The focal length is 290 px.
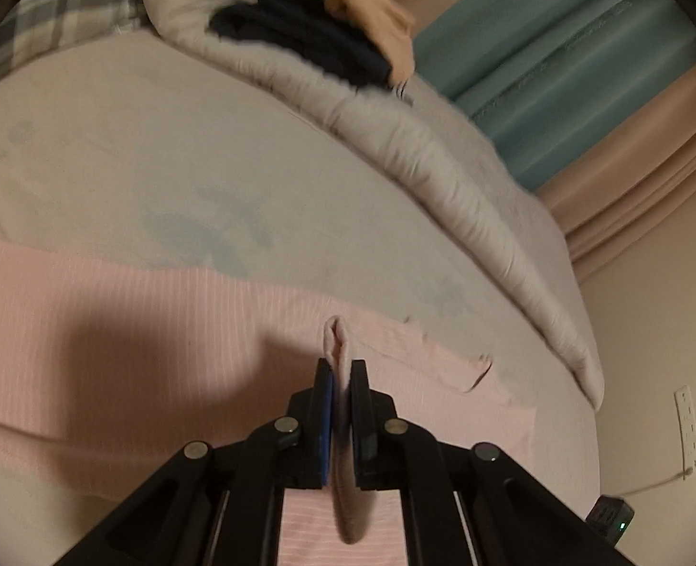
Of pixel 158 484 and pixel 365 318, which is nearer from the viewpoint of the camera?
pixel 158 484

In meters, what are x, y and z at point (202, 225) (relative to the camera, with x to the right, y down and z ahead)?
(-0.100, -0.040, 0.182)

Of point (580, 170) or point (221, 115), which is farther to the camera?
point (580, 170)

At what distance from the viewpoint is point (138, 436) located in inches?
3.95

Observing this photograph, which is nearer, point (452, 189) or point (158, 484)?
point (158, 484)

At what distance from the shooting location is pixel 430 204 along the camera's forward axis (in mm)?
381

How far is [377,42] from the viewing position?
275 millimetres

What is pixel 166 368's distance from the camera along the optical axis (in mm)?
127

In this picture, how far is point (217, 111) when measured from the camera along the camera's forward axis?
0.24 metres

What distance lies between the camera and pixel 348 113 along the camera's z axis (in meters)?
0.32

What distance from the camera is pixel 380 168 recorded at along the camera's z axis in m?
0.37

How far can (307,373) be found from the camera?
17.8 centimetres

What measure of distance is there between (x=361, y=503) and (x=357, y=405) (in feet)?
0.21

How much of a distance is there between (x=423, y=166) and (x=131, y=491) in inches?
16.60

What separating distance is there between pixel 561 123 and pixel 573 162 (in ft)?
0.62

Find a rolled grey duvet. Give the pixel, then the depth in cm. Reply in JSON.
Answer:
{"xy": [440, 173], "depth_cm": 36.1}

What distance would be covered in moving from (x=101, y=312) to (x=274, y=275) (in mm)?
119

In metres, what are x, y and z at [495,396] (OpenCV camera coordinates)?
(0.175, 0.132, 0.297)
